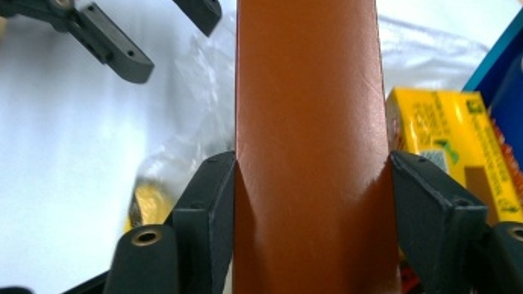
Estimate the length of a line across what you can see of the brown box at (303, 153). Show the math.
True size ≈ 4.3 cm
Opposite edges: (237, 153), (387, 153)
Size in pixels = 387 - 237 = 150 px
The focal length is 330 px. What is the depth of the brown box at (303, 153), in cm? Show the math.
Distance from the camera = focal length * true size / size in pixels = 330 * 4.3 / 150 = 9.5 cm
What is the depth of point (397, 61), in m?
0.26
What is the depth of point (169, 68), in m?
0.27
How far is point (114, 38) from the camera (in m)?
0.16
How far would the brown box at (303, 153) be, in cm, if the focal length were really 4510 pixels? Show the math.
Distance from the camera = focal length * true size / size in pixels = 4510 * 4.3 / 150 = 129.3 cm
